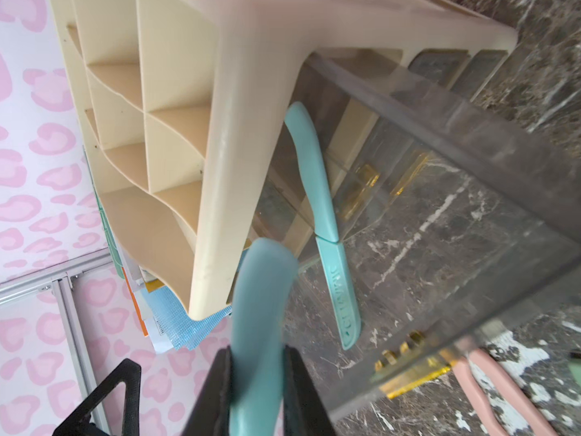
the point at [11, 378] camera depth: 49.2 centimetres
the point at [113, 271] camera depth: 65.3 centimetres
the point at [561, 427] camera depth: 29.4 centimetres
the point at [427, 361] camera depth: 11.6 centimetres
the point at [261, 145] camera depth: 10.9 centimetres
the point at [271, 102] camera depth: 9.6 centimetres
